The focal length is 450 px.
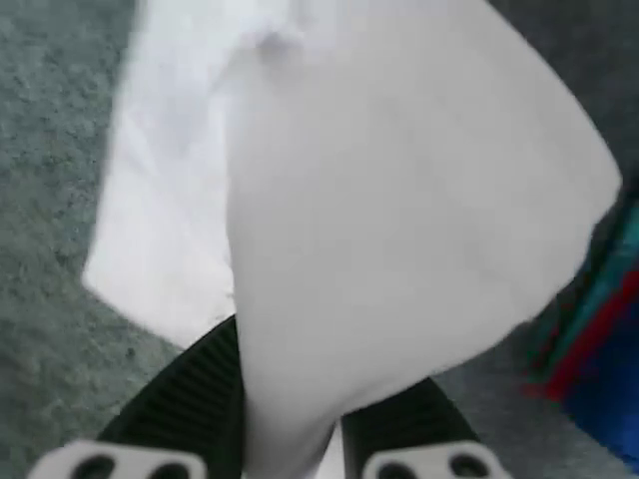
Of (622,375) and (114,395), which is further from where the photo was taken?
(114,395)

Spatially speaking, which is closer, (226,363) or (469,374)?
(226,363)

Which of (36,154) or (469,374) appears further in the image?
(469,374)

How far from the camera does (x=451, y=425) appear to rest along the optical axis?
0.087 meters

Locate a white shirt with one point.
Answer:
[399, 200]

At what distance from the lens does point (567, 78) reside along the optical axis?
161 mm

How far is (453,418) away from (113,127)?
0.159 meters

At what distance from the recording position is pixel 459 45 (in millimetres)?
152

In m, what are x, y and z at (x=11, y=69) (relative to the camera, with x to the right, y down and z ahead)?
(-0.119, -0.064, 0.168)

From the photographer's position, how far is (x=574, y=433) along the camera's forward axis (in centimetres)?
22.3

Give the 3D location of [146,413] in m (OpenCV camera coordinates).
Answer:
(-0.035, 0.034, 0.087)

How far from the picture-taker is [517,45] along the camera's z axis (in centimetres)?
15.6

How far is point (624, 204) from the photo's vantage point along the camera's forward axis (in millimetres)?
176

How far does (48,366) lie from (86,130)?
0.123m

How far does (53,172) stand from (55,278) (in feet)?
0.165

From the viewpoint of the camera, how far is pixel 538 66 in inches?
6.21

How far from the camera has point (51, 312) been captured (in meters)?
0.210

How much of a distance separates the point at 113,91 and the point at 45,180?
0.050 m
